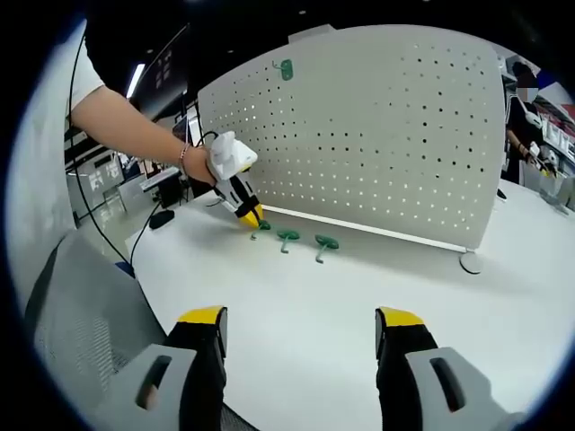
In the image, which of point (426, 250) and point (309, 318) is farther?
point (426, 250)

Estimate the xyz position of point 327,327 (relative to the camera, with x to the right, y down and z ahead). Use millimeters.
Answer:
(34, 123, 193)

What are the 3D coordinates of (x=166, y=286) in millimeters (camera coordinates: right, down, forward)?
(-233, 117, 263)

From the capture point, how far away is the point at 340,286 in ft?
0.81

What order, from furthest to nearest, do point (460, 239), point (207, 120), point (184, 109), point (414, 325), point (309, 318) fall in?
1. point (184, 109)
2. point (207, 120)
3. point (460, 239)
4. point (309, 318)
5. point (414, 325)

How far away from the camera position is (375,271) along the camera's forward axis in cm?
25.9

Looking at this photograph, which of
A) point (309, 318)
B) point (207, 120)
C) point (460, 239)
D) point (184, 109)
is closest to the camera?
point (309, 318)

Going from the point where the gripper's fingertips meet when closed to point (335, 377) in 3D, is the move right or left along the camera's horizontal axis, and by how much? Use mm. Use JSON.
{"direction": "right", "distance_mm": 26}

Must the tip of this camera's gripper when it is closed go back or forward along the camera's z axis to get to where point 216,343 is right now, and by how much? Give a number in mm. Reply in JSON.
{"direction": "back", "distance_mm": 55}

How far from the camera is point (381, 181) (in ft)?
0.96

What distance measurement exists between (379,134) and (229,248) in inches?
13.27

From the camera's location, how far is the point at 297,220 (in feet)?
1.38

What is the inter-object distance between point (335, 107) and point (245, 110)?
0.714 feet

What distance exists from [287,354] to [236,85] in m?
0.51

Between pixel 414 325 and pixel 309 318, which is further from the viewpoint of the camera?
pixel 309 318

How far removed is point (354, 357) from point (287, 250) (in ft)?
0.69

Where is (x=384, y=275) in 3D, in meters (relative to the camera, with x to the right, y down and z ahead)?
(0.127, 0.080, 0.250)

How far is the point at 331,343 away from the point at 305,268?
131 mm

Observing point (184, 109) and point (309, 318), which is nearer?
point (309, 318)

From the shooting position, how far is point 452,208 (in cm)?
23.5

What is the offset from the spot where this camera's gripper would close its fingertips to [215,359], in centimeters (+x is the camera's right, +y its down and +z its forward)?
(-5.0, 0.9, -6.3)

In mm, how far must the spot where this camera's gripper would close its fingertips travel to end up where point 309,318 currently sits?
101

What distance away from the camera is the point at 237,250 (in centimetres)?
34.6

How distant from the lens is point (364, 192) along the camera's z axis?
321 mm

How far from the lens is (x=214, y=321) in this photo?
8.3 cm

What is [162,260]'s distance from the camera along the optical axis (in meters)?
0.33

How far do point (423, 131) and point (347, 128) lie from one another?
126 mm
